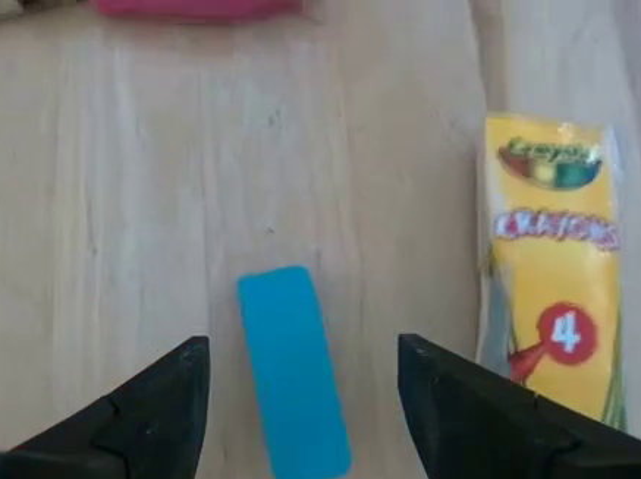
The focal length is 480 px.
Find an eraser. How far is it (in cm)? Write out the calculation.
Location: (292, 372)
Edge pixels: (255, 384), (333, 368)
Span in pixels = sqrt((333 - 255)^2 + (384 - 368)^2) = 80 px
Physical span: about 2.2 cm
Distance from the camera = focal length * physical span / span in pixels = 480 * 2.2 / 80 = 13.2 cm
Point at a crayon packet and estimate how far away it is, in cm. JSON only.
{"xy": [556, 261], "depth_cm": 13.0}
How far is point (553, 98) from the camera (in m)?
0.16
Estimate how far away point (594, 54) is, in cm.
16.6
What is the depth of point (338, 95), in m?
0.16
